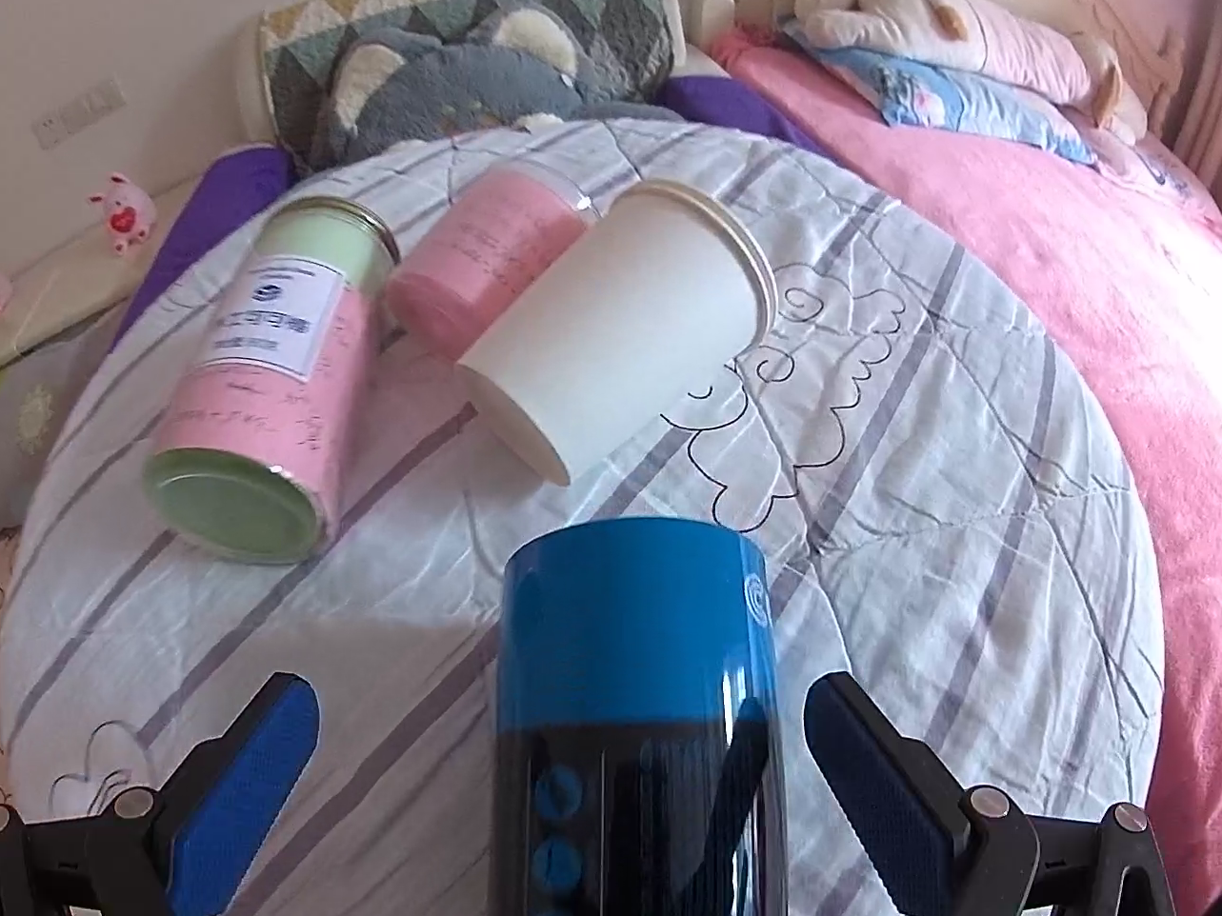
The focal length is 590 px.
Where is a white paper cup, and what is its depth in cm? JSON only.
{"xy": [663, 292], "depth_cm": 16.6}
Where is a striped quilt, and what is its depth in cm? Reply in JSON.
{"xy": [932, 486], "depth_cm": 18.2}
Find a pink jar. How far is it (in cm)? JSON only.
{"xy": [520, 214], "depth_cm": 19.5}
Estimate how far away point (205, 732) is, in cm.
15.7
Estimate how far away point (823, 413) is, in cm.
20.3
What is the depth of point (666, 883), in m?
0.085
